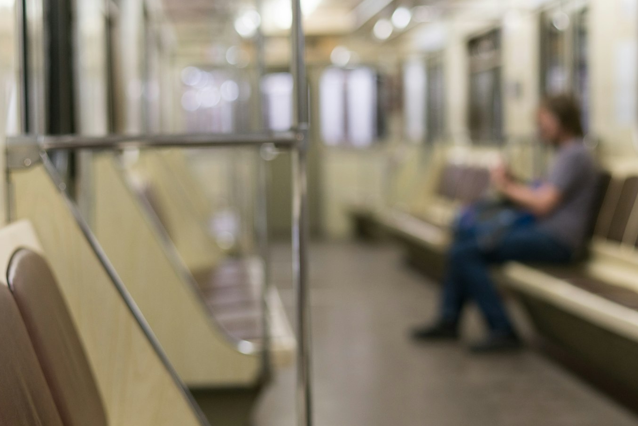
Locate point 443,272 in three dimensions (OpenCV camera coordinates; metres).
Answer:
(1.07, 0.51, 7.47)

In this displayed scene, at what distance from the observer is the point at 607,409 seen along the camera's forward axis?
393cm

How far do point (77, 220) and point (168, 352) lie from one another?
139 centimetres

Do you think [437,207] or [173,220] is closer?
[173,220]

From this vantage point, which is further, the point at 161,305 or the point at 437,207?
the point at 437,207

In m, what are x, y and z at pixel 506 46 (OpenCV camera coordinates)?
(1.62, -1.44, 7.44)

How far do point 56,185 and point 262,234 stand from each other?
5.79ft

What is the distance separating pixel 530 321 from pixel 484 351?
540mm

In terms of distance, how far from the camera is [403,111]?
38.3 ft

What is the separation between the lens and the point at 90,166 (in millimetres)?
3185

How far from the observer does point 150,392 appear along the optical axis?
1.90 metres

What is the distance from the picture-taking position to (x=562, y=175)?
518 centimetres

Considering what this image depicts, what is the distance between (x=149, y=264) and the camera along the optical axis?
3.21m

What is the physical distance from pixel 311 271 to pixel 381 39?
3488 mm

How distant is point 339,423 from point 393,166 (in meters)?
6.93

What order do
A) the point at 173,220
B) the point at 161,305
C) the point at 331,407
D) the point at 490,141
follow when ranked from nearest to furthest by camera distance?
the point at 161,305 → the point at 331,407 → the point at 173,220 → the point at 490,141

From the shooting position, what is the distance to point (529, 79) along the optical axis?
7.26 m

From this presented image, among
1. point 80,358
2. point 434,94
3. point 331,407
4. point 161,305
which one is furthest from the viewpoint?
point 434,94

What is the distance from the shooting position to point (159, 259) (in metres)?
3.21

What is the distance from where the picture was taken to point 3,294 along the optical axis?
140cm

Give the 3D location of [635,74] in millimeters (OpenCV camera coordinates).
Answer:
(2001, -871, 5410)

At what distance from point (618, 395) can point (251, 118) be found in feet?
7.41

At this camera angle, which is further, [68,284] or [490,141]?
[490,141]
